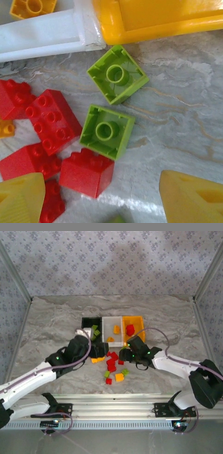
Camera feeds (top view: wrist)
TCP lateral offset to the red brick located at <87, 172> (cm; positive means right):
-1.0
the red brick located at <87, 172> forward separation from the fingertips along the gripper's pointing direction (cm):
2.6
